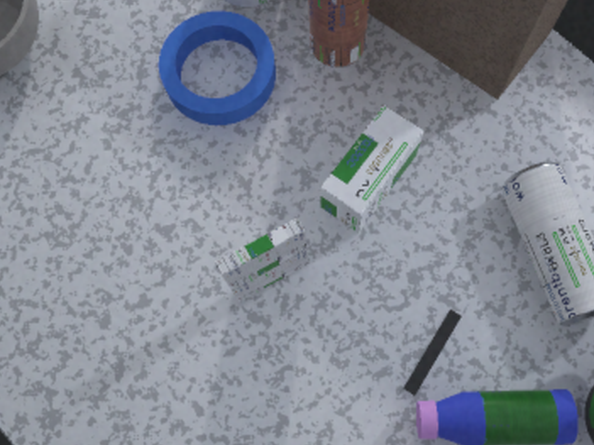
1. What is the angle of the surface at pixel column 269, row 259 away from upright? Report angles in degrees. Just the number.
1
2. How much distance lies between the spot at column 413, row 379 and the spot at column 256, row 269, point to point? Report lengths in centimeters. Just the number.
16.3
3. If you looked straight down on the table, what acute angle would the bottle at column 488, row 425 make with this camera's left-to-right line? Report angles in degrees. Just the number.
1
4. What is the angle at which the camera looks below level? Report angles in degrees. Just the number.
72
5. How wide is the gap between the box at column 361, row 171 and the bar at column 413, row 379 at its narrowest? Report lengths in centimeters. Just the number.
10.5
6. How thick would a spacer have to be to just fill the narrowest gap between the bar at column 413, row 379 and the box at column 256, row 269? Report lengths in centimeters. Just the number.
12.6
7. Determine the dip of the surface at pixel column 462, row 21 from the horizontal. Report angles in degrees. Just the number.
90
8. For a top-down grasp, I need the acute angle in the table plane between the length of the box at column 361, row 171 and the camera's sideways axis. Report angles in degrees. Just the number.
53
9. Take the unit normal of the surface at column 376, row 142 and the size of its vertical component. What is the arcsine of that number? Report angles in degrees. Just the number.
90
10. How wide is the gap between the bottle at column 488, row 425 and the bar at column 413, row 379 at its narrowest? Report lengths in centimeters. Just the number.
1.2
